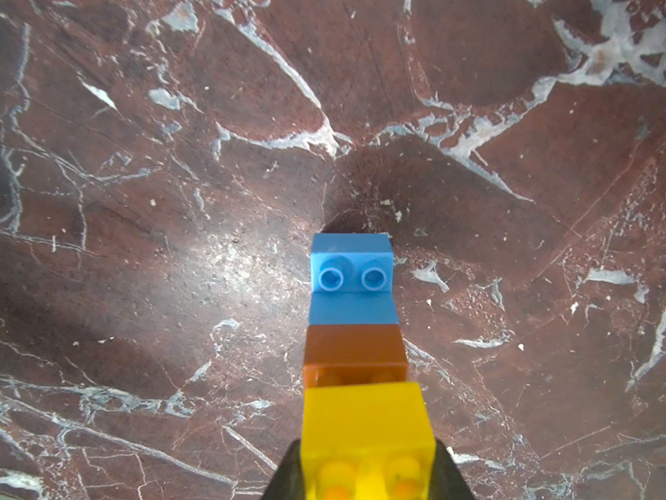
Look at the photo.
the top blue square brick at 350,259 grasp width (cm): 3
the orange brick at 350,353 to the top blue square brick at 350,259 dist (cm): 4
